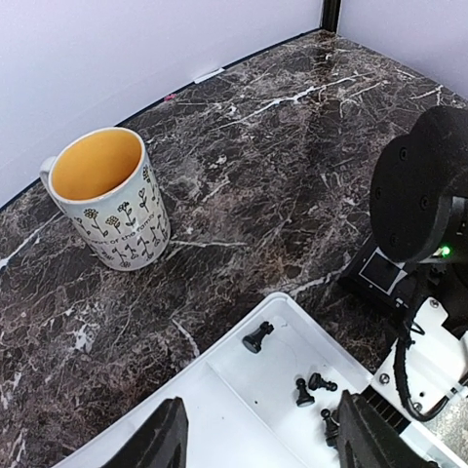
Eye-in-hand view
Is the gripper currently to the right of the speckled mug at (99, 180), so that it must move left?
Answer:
Yes.
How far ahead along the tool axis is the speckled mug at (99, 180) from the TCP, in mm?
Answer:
231 millimeters.
